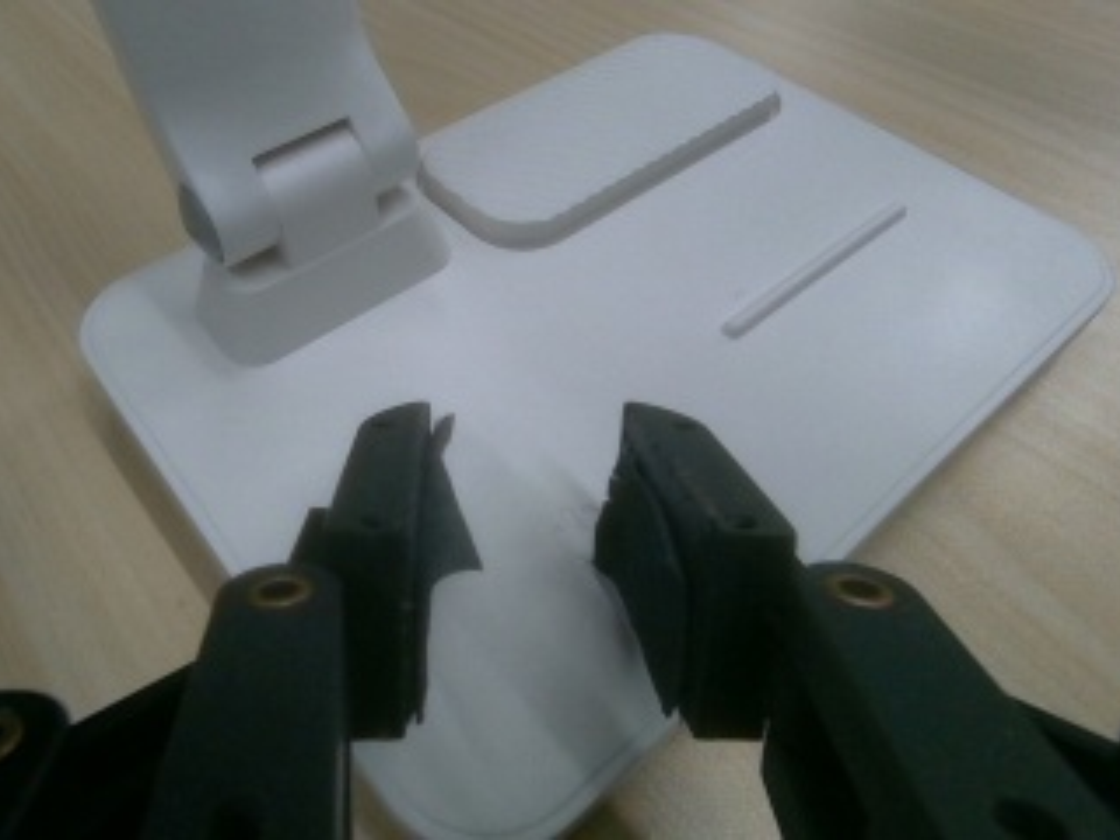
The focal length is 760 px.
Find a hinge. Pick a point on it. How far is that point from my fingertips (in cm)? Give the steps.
Where the fingertips would meet: at (517, 479), depth ≈ 11.2 cm
Hinge: at (302, 218), depth ≈ 12.2 cm
Forward = object depth - fingertip depth = 12.2 - 11.2 = 1.0 cm
Right of the fingertips ≈ -3.4 cm
Down from the fingertips ≈ -4.1 cm
Straight-line distance = sqrt(forward^2 + right^2 + down^2) = sqrt(1.0^2 + (-3.4)^2 + (-4.1)^2) = 5.4 cm
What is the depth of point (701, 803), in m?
0.102
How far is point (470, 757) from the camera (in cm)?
9.4
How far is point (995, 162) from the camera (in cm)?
18.9
